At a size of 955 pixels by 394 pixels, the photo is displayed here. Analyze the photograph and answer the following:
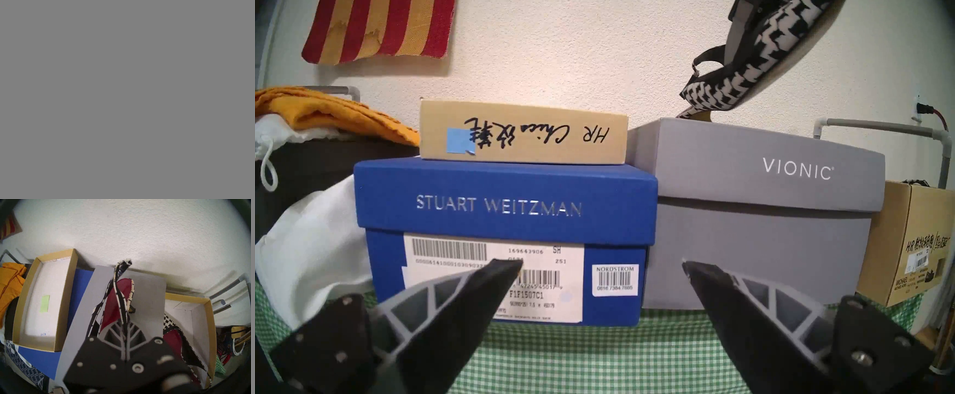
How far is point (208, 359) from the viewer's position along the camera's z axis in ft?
0.595

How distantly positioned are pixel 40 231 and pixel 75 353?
34.5 cm

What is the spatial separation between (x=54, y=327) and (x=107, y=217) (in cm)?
27.5

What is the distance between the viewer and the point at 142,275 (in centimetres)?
23.1

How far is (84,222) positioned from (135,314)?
0.778 ft

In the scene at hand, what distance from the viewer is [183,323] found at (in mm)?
298

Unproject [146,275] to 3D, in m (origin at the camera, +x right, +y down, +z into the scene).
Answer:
(0.055, -0.047, 0.231)

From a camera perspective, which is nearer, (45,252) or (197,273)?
(197,273)

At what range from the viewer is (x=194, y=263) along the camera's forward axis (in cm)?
23.8

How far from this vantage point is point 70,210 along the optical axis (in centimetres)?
16.9

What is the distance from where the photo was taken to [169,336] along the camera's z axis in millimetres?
268

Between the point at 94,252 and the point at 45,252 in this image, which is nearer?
the point at 94,252

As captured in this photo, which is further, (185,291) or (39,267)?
(185,291)

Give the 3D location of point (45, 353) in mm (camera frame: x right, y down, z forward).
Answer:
(-188, 141, 183)

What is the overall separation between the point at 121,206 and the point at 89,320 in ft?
0.753

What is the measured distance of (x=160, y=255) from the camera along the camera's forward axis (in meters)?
0.246

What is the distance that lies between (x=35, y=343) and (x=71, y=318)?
0.113 m

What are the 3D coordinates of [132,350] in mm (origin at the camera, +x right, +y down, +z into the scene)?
(6, 42, 68)

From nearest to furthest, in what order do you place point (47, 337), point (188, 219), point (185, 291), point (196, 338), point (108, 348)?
1. point (108, 348)
2. point (188, 219)
3. point (47, 337)
4. point (196, 338)
5. point (185, 291)

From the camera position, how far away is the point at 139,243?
0.742 ft

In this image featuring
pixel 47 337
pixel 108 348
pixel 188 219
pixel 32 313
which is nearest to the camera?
pixel 108 348

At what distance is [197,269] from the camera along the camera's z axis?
10.06 inches

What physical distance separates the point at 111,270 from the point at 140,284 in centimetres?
8.1
